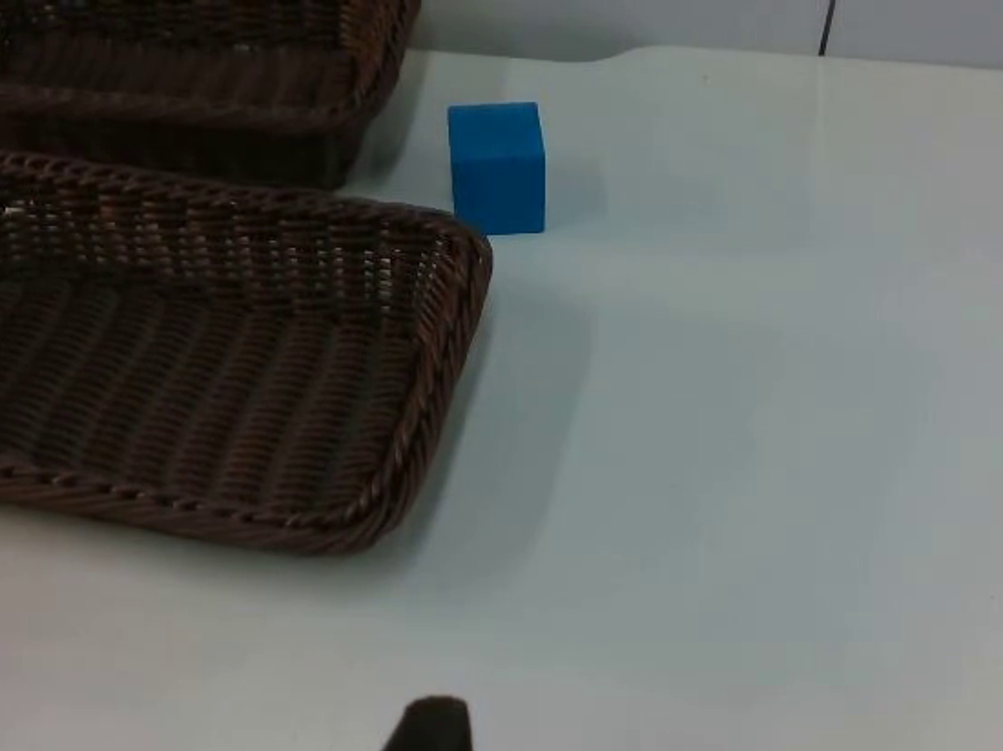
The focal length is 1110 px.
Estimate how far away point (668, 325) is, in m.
0.559
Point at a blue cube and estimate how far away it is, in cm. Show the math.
Pixel: (496, 164)
Opposite edges: (494, 105), (502, 234)
Span in the image = √((502 - 494)² + (234 - 105)²) = 129 px
Actual span ≈ 6.7 cm
Distance from the camera = focal length × actual span / span in the image = 1110 × 6.7 / 129 = 57.7 cm
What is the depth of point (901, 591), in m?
0.455
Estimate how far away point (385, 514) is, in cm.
42.1
